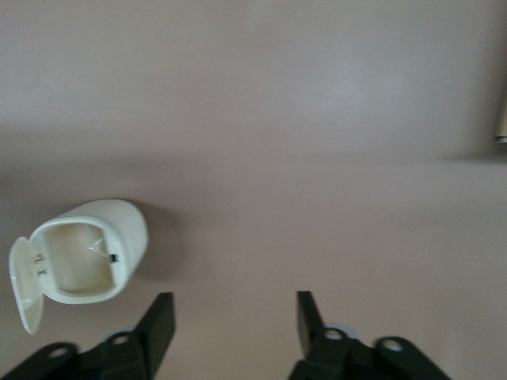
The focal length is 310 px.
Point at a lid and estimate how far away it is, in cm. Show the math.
Pixel: (24, 269)
Endpoints: (17, 239), (35, 332)
Size in pixels = √((35 - 17)² + (332 - 239)²) = 95 px
True size ≈ 12.9 cm
Depth = focal length · true size / size in pixels = 310 · 12.9 / 95 = 42.1 cm
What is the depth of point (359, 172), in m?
0.549
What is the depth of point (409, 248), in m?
0.590
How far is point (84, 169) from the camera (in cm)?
52.4
